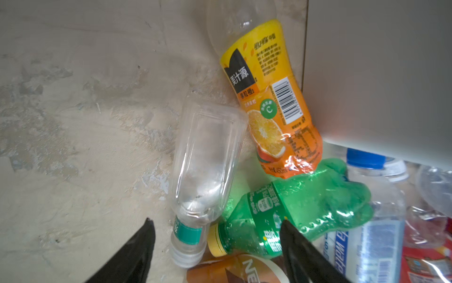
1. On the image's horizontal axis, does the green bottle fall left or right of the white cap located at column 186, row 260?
right
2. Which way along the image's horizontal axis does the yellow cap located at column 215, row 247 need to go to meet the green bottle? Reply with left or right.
right
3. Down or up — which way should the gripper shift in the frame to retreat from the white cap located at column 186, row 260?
up
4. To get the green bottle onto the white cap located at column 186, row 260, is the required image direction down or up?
down
